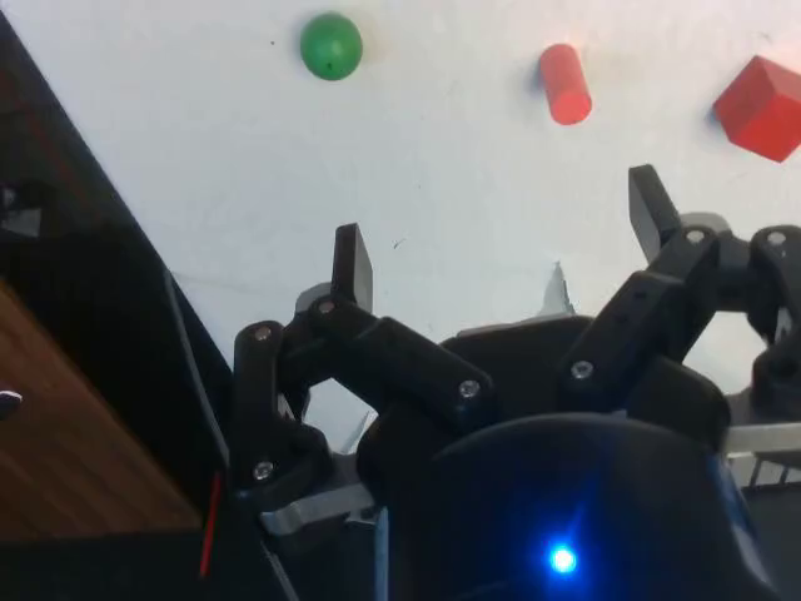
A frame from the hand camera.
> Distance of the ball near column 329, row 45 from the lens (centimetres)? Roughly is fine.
approximately 52 centimetres
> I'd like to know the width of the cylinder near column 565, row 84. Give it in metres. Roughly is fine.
approximately 0.03 metres
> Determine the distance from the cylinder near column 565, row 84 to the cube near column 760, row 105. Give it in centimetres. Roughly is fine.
approximately 14 centimetres
